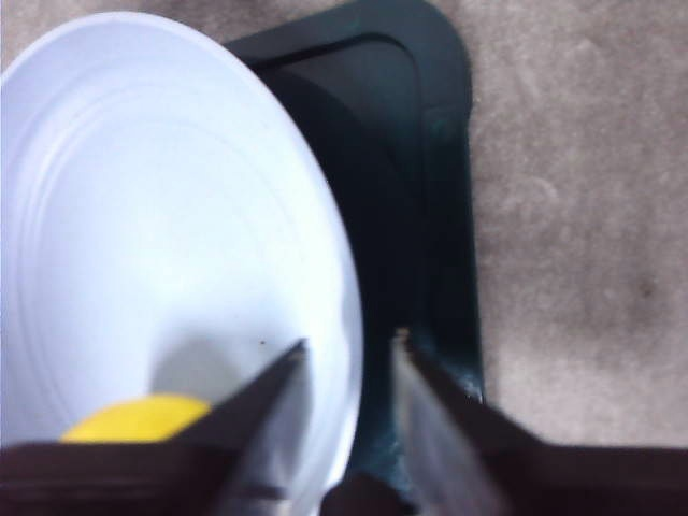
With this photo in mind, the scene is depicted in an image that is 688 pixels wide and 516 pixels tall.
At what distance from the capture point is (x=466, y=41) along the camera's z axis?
13.2 cm

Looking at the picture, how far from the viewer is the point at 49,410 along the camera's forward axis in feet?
0.696

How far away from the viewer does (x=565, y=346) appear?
0.130 m

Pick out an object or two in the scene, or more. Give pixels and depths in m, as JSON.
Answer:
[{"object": "lemon", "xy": [140, 418], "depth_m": 0.152}, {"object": "plate", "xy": [161, 214], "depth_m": 0.181}]

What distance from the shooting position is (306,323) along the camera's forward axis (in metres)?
0.147

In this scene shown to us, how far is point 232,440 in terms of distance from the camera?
0.079 metres

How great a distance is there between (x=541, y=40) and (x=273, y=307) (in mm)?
108

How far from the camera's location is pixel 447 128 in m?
0.132

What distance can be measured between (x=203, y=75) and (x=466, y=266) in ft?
0.309

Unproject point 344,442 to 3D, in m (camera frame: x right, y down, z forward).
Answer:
(-0.002, 0.048, 0.125)

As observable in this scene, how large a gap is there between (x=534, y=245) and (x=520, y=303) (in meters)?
0.017

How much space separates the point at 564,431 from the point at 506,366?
22 millimetres

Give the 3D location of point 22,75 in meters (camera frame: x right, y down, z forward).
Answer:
(-0.117, -0.064, 0.172)

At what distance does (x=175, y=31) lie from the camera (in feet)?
0.447

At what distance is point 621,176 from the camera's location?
12.1 cm

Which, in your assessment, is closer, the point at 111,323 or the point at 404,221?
the point at 404,221

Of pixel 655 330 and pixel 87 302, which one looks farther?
pixel 87 302

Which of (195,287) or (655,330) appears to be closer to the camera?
(655,330)
